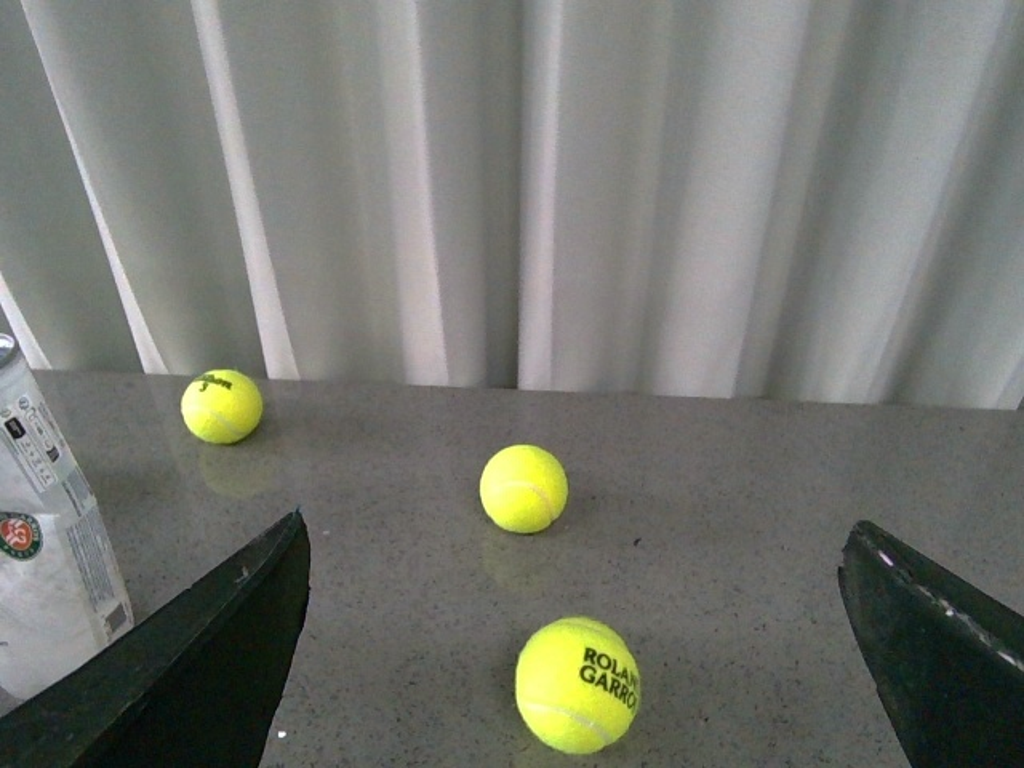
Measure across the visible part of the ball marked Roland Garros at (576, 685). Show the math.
Physical size ≈ 6.6 cm
Edges: (516, 685), (640, 685)
Size in the image = 640 - 516 = 124 px
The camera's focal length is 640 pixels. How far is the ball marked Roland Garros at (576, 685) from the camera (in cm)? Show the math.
Depth = focal length · physical size / size in the image = 640 · 6.6 / 124 = 34.1 cm
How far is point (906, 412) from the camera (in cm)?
66.9
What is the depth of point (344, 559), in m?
0.477
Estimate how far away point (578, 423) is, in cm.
64.6
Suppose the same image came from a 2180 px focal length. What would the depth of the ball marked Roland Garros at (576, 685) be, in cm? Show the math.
Depth = focal length · physical size / size in the image = 2180 · 6.6 / 124 = 116.0 cm
